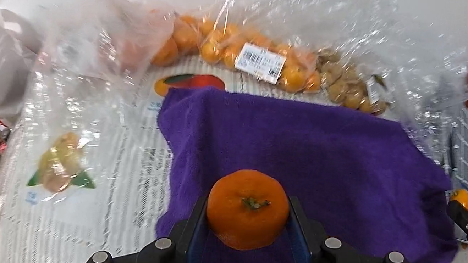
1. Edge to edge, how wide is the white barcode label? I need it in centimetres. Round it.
Just about 6 cm.
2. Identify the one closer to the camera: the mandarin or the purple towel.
It looks like the mandarin is nearer.
